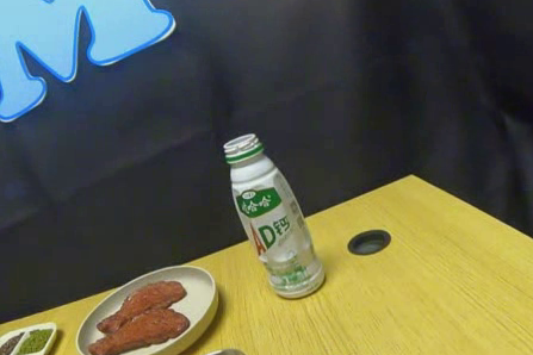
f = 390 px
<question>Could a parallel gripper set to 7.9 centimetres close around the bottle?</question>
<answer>yes</answer>
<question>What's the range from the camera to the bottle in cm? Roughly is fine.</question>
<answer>36</answer>
